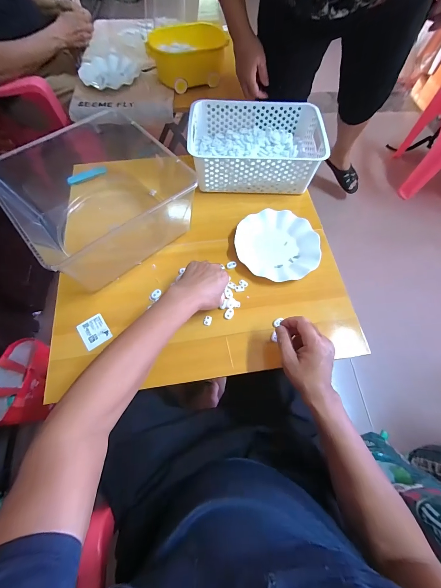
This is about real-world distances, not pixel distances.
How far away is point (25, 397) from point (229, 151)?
2.839 ft

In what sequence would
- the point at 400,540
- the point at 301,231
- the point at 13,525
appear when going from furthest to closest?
the point at 301,231 > the point at 400,540 > the point at 13,525

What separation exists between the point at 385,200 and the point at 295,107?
111.0cm

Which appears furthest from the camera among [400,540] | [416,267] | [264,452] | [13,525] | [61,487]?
[416,267]

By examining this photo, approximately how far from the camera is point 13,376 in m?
0.777

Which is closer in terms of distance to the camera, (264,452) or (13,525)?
(13,525)

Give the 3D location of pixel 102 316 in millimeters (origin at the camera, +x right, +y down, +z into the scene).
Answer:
(-232, 44, 503)

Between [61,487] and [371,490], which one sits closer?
[61,487]

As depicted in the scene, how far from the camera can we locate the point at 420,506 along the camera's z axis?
47.9 centimetres

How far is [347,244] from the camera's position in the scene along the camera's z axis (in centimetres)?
162.4

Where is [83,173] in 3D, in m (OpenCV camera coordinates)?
(-0.347, -0.307, 0.649)

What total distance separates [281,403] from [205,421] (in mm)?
158

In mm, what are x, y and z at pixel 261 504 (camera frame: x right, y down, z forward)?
(51, 259, 315)

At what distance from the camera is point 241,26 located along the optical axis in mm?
565

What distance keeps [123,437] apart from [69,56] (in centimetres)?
131.7

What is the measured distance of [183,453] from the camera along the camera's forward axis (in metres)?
0.469

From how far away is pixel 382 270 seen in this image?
154.1 centimetres

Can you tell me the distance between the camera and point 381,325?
152.0 centimetres

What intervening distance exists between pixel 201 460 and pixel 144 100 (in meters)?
0.977

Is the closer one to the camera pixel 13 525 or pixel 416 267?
pixel 13 525

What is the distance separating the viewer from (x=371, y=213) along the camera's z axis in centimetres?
151.3

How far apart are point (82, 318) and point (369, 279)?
5.304 feet

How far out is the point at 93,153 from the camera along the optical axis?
0.981m
